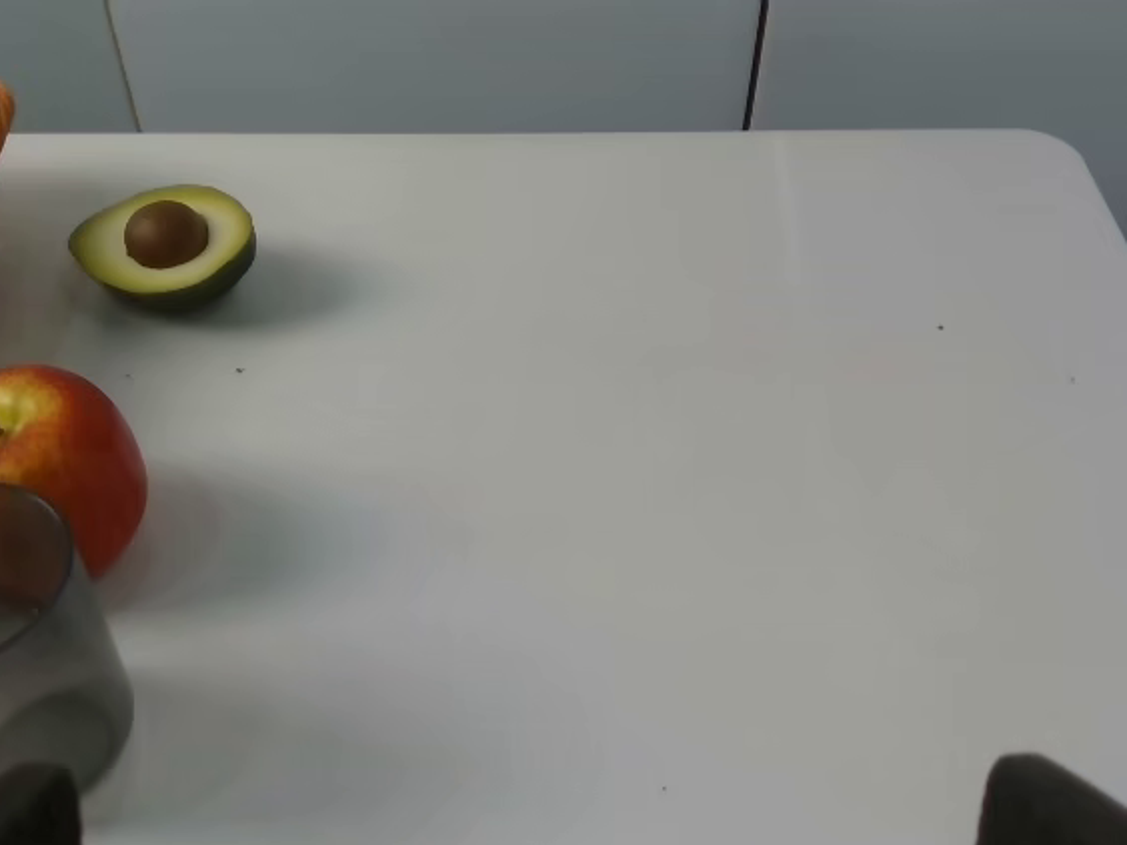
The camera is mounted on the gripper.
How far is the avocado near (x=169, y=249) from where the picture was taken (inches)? It's 21.3 in away.
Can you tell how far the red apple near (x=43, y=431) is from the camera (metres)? About 0.420 m from the camera.
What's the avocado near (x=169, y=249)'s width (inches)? Around 2.8 in, I'd say.
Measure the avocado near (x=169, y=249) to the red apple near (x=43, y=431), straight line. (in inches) roughly 5.9 in
